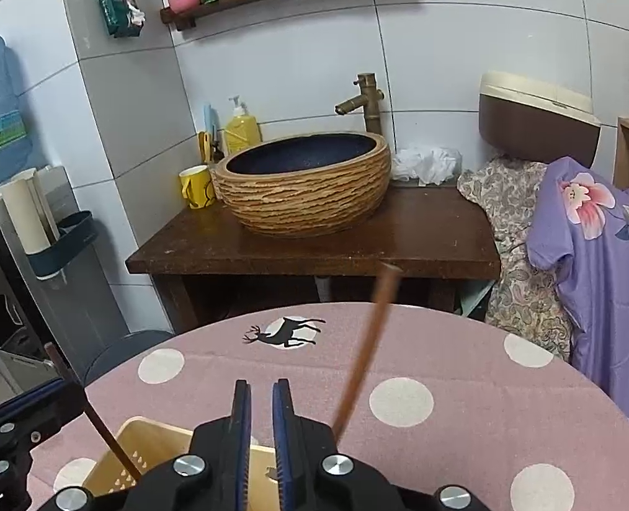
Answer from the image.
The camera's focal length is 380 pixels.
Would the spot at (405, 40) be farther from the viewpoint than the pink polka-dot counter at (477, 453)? Yes
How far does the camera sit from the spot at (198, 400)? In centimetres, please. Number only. 42.1
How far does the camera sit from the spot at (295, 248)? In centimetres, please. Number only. 73.0
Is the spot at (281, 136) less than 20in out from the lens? No
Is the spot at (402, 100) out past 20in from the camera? Yes
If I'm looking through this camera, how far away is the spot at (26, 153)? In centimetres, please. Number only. 71.9
